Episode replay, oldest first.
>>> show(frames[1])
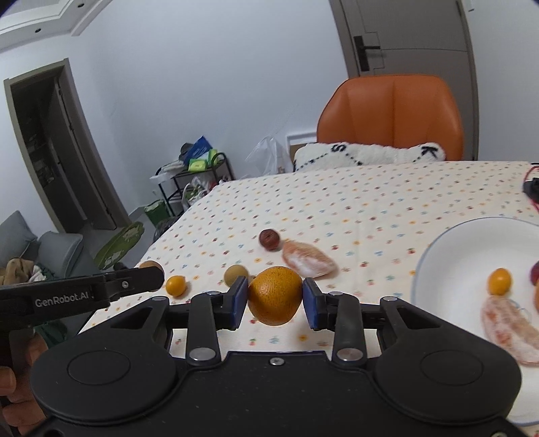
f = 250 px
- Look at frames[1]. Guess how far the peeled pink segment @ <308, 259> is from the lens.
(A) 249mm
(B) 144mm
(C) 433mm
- A
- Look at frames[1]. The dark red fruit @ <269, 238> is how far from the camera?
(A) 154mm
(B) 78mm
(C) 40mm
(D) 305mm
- D
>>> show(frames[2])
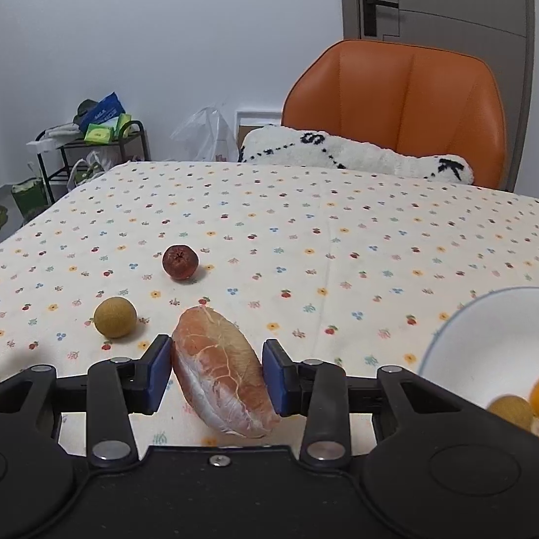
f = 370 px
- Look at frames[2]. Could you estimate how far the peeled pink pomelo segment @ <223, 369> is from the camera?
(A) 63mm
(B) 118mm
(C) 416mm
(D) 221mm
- B
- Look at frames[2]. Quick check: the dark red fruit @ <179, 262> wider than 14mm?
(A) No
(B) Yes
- B
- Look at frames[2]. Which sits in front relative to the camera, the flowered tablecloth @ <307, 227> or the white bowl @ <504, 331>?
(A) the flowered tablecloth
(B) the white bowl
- B
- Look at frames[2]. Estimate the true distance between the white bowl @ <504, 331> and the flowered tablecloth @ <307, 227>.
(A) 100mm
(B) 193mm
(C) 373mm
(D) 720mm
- B
